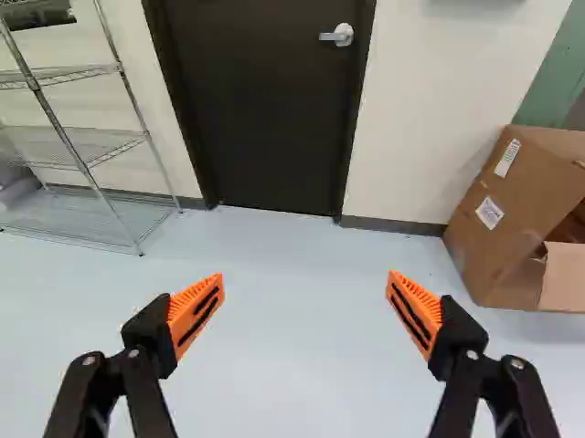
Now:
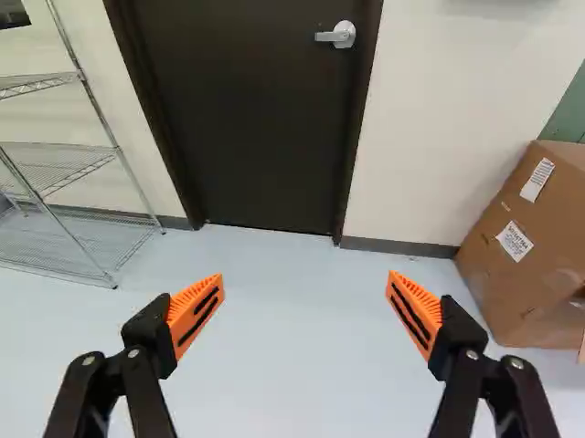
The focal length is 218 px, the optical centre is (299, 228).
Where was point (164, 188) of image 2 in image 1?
[184, 170]
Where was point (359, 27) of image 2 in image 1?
[356, 28]
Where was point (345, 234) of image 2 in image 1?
[344, 213]
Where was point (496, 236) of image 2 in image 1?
[475, 210]
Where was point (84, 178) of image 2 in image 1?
[113, 161]
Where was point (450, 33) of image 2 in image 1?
[431, 33]
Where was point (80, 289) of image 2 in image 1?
[111, 254]
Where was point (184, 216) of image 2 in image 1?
[200, 197]
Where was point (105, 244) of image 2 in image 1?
[131, 219]
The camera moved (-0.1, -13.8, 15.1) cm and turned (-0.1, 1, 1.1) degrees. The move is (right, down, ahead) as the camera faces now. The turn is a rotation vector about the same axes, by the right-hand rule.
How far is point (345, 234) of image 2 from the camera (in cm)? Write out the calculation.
Same point in image 1: (344, 213)
Lens distortion: small
With the camera's turn undone = (344, 213) rotated by (0.1, -1, -1.1) degrees = (340, 212)
Disparity in y = 212 − 234 = -22 px
Pixels from centre = 212 − 228 = -16 px
Depth = (focal length × move down − pixels from centre × move ahead) ÷ disparity = (218 × (-13.8) − (-16) × 15.1) ÷ (-22) = (-3008.4 − (-241.6)) ÷ (-22) = -2766.8 ÷ (-22) = 125.8 cm
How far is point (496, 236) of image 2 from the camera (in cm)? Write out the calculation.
Same point in image 1: (475, 210)
Lens distortion: small
With the camera's turn undone = (475, 210) rotated by (0.1, -1, -1.1) degrees = (468, 207)
Disparity in y = 207 − 236 = -29 px
Pixels from centre = 207 − 228 = -21 px
Depth = (focal length × move down − pixels from centre × move ahead) ÷ disparity = (218 × (-13.8) − (-21) × 15.1) ÷ (-29) = (-3008.4 − (-317.1)) ÷ (-29) = -2691.3 ÷ (-29) = 92.8 cm
